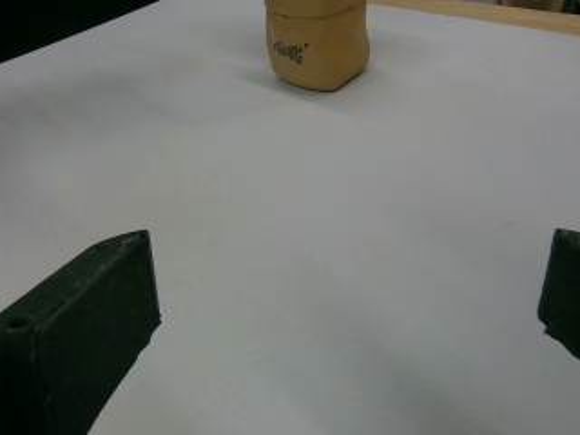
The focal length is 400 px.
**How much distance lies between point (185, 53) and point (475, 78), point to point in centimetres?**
30 centimeters

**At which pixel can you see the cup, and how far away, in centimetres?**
(318, 44), 29 centimeters

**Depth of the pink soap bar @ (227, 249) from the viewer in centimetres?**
no pink soap bar in view

